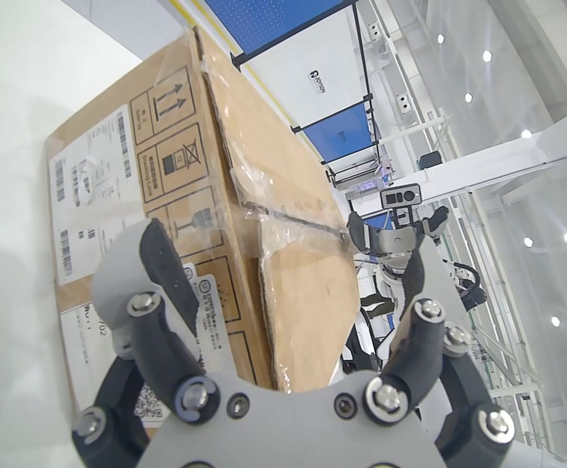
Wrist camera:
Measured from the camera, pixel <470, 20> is 4808 millimeters away.
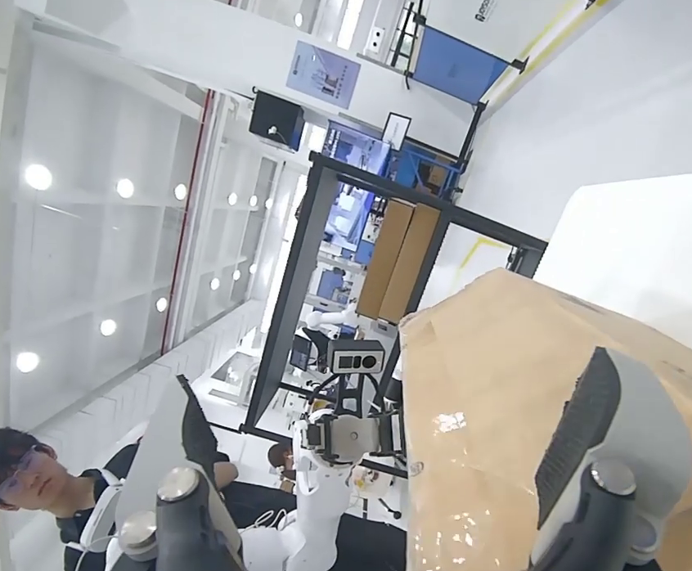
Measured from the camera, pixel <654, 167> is 1293 millimeters away.
